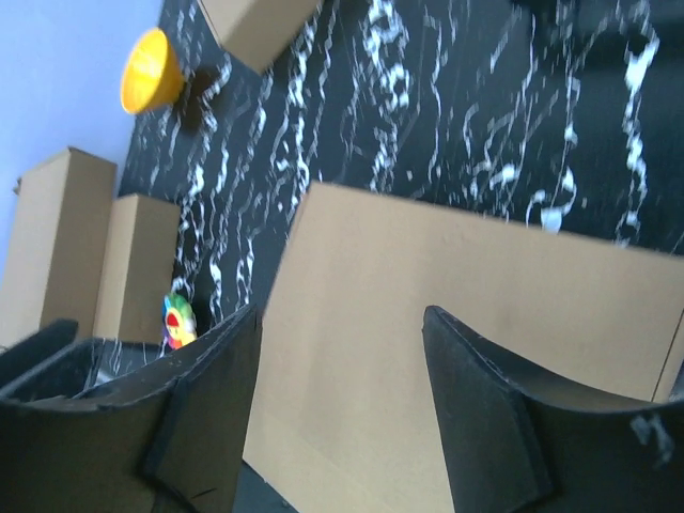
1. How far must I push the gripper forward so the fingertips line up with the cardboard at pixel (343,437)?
8 millimeters
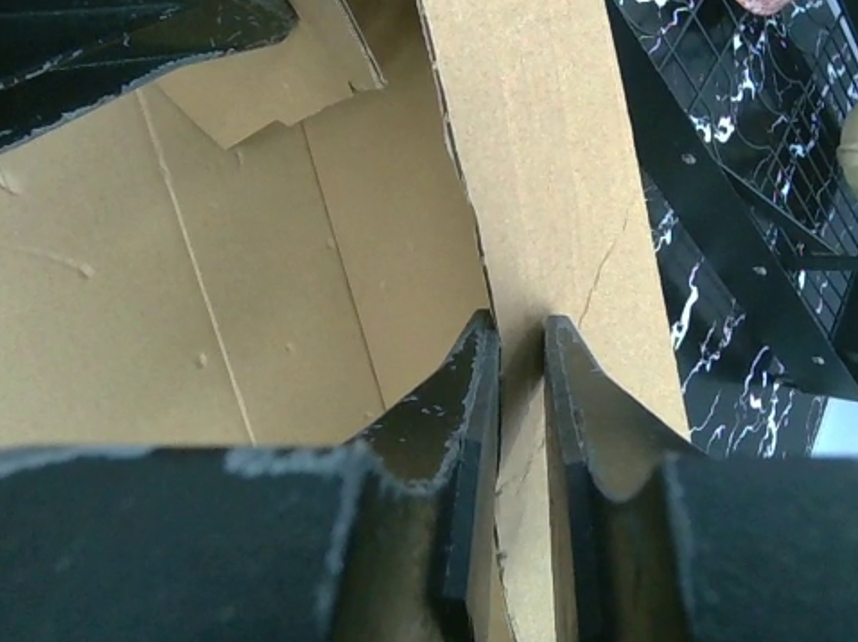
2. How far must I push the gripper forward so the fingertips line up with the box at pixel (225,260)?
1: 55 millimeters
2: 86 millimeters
2
